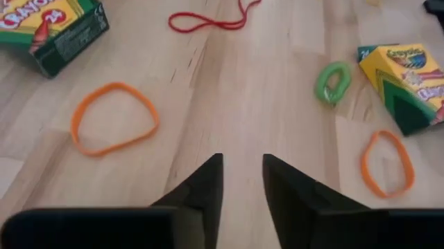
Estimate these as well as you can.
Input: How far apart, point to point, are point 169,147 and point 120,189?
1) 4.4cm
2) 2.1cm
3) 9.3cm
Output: 1
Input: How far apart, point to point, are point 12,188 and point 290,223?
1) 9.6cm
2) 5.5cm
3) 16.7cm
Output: 3
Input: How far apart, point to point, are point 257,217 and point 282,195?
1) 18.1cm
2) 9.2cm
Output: 2
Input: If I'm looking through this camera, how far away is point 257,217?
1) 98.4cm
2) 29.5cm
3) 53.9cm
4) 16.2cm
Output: 4
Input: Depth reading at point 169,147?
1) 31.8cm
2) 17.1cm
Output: 2
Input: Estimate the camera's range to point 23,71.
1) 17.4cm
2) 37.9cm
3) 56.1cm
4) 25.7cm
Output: 1
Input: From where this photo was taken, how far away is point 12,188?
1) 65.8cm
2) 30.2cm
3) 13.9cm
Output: 3
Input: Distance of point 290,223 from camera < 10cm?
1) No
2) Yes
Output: 2
